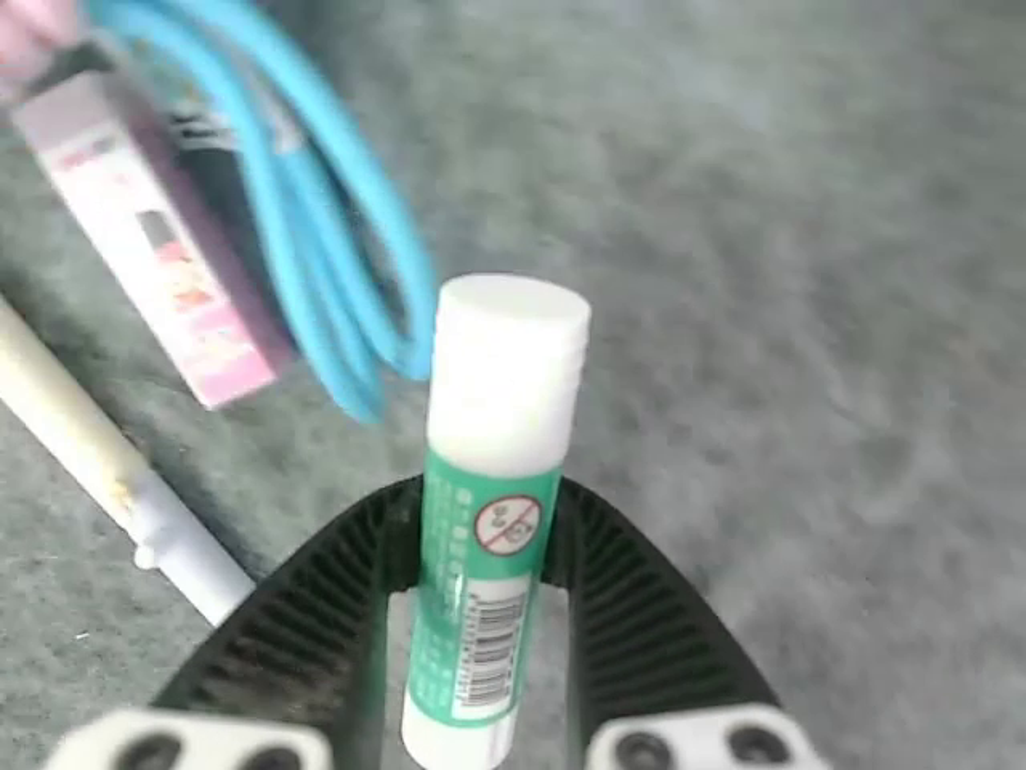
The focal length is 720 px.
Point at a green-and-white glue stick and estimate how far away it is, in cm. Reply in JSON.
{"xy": [489, 483], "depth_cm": 10.6}
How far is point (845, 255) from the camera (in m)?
0.15
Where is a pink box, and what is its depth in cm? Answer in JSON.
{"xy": [146, 241], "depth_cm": 13.1}
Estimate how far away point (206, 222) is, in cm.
14.0
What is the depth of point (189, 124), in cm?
14.0
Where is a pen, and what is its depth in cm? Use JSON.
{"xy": [96, 466], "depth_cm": 15.9}
